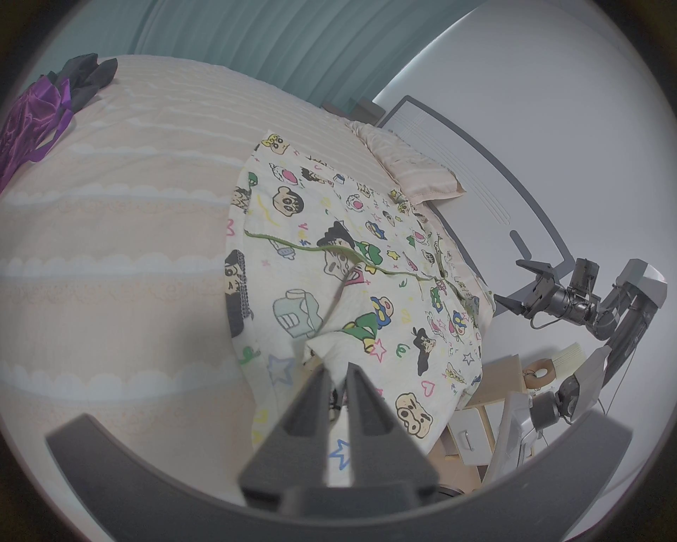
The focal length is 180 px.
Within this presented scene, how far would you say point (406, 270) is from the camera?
263 millimetres

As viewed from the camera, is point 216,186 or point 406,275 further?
point 406,275

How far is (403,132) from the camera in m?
1.008

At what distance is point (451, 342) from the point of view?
27.3 cm

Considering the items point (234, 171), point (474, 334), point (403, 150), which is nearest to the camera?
point (234, 171)

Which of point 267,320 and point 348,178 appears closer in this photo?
point 267,320

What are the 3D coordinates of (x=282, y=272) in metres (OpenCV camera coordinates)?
(-0.047, 0.001, 0.156)

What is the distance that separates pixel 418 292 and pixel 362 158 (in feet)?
1.828

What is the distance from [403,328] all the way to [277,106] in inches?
27.44

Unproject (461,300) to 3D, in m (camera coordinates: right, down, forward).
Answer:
(0.281, 0.067, 0.361)

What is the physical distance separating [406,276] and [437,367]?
0.137 metres

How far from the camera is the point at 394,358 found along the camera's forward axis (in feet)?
0.568

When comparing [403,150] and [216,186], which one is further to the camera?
[403,150]

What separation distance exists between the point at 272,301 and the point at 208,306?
0.046m

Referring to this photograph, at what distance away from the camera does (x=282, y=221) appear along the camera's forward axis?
0.592 ft

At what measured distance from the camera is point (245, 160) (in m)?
0.205

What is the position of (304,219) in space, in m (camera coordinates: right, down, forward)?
(-0.037, -0.059, 0.203)

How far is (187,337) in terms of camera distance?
3.48 inches

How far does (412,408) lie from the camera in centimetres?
14.5

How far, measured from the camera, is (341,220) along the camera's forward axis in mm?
257

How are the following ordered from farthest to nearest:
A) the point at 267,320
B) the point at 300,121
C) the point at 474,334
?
the point at 300,121, the point at 474,334, the point at 267,320

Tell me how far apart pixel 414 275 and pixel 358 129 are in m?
0.930

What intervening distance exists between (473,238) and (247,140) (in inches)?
38.20
